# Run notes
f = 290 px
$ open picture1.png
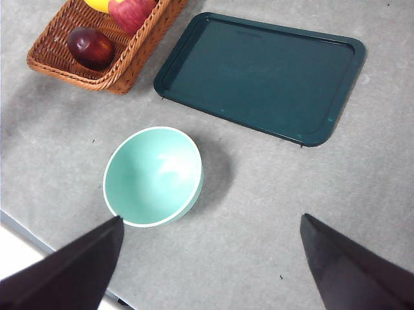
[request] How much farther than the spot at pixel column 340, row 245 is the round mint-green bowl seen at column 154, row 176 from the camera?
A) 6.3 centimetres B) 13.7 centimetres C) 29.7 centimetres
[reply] C
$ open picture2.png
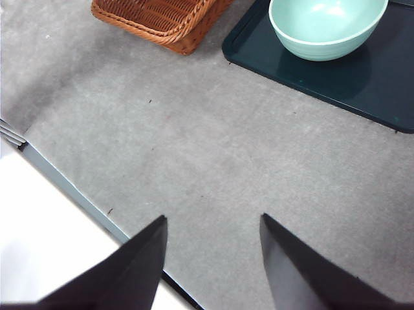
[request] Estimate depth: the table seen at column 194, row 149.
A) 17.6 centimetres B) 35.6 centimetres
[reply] B
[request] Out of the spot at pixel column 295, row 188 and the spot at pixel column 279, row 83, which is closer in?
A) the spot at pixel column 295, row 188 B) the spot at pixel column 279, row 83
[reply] A
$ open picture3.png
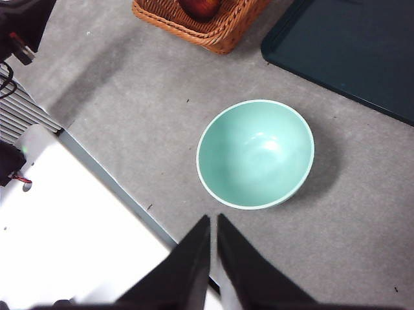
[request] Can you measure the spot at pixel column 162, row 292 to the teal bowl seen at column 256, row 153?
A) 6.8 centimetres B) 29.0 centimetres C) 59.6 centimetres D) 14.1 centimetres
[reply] B
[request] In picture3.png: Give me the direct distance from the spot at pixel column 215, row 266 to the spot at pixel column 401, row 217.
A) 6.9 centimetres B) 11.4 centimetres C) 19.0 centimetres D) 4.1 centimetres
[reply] C
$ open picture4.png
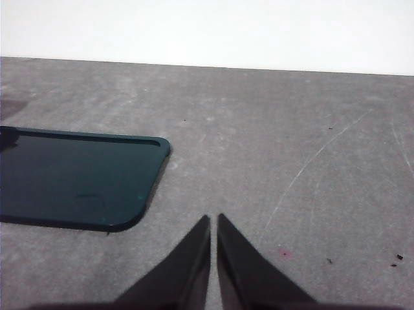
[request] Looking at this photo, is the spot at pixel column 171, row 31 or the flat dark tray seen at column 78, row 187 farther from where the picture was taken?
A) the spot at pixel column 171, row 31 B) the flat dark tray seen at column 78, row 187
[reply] A
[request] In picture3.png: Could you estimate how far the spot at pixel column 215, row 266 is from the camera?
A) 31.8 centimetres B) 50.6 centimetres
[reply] A
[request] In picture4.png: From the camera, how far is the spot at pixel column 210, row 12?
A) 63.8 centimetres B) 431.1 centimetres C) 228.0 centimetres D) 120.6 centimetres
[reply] A
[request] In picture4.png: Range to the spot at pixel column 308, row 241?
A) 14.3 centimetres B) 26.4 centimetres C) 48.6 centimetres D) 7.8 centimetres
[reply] B
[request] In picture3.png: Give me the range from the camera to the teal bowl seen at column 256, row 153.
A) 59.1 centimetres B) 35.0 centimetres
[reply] B
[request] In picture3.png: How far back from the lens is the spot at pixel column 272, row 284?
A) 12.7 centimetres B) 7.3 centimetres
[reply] B
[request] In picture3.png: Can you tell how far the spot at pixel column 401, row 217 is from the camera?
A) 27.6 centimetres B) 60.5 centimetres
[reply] A
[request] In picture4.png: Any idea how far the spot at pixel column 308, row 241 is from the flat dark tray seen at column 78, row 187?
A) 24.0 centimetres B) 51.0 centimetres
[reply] A
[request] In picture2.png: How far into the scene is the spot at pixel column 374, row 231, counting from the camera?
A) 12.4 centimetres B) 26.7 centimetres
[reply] B
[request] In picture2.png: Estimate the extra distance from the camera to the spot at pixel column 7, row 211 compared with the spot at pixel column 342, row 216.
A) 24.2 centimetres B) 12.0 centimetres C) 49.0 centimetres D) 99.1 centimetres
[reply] B
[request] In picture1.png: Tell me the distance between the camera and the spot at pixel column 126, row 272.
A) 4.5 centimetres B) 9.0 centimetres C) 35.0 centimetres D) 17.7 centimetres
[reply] C
